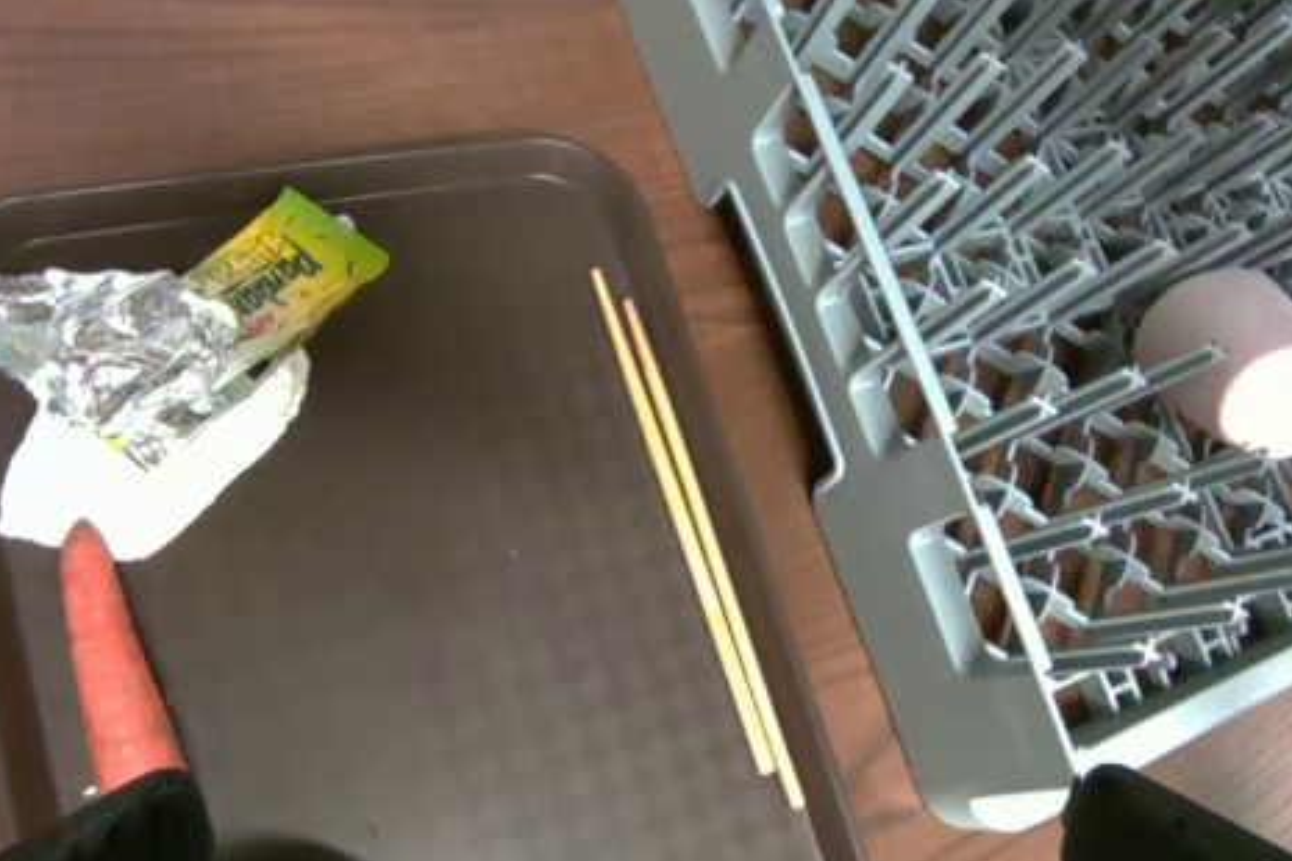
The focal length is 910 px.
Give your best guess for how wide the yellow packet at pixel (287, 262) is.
5.9 cm

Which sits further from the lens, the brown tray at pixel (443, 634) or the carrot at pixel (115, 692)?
the brown tray

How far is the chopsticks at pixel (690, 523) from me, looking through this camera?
40.9 cm

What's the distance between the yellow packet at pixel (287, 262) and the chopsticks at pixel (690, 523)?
20.2 cm

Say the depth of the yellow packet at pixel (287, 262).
36.3 cm

